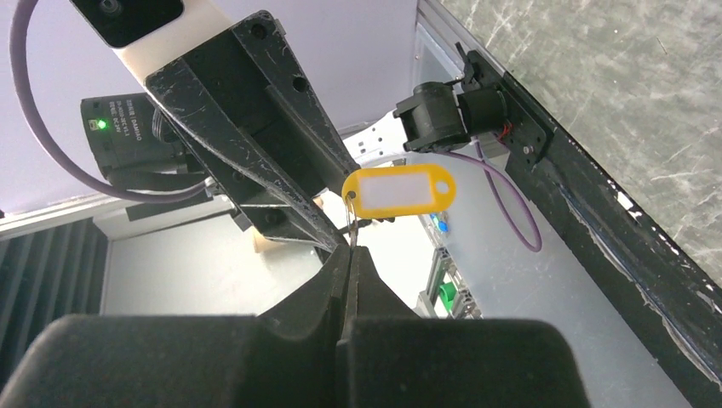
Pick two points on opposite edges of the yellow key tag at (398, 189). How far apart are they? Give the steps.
True size ≈ 2.2 cm
Opposite edges: (397, 165), (401, 216)
Size in pixels = √((401 − 397)² + (216 − 165)²) = 51 px
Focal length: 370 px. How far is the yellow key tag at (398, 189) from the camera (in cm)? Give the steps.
Distance = focal length × true size / size in pixels = 370 × 2.2 / 51 = 16.0 cm
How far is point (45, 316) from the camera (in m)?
2.340
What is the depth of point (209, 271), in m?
3.089
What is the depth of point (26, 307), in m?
2.229
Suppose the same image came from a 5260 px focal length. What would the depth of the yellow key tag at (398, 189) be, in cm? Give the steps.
Distance = focal length × true size / size in pixels = 5260 × 2.2 / 51 = 226.9 cm
